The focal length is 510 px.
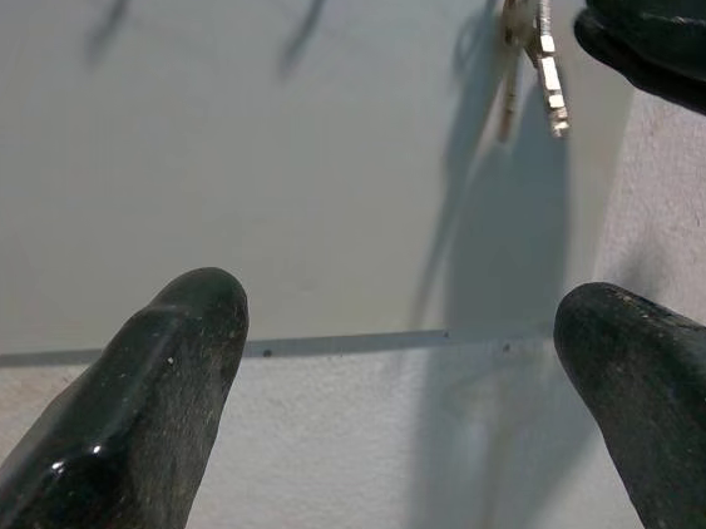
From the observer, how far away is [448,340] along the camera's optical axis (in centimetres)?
25.9

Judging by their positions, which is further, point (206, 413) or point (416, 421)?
point (416, 421)

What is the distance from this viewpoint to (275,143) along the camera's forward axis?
0.201 m

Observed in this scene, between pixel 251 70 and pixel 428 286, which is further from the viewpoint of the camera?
pixel 428 286

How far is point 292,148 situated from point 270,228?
35mm

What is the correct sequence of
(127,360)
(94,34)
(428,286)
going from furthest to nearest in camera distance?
(428,286)
(94,34)
(127,360)

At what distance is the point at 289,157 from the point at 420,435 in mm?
169

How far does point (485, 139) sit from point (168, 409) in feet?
0.604

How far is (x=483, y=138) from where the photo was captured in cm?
21.5

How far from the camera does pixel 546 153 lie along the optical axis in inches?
8.84

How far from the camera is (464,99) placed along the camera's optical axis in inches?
8.16

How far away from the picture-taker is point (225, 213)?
0.685ft

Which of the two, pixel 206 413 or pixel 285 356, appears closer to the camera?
pixel 206 413

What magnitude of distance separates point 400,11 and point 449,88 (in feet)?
0.115

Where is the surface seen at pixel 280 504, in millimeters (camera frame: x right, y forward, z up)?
(-39, 281, -131)

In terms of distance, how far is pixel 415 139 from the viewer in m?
0.211

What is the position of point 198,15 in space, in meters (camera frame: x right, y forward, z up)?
(-0.054, 0.179, 0.087)

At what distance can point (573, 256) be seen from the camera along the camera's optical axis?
0.825 feet

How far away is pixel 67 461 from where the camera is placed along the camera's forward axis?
55 mm

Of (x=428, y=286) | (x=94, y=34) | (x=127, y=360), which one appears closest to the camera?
(x=127, y=360)

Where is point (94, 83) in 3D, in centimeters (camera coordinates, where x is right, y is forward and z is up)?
(-9.1, 18.2, 6.4)

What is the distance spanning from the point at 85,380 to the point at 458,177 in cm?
18.2

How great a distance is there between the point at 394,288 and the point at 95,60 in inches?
5.87
